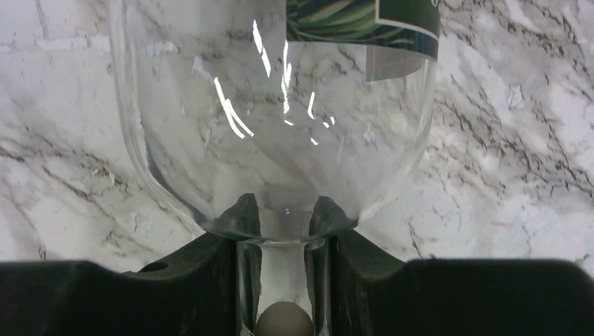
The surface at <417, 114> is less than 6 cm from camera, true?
no
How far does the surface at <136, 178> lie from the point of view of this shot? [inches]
6.5
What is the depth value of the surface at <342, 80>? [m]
0.141
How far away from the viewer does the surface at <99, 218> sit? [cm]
17.2
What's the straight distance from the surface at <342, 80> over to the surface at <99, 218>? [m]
0.154
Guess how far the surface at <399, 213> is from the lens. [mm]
162
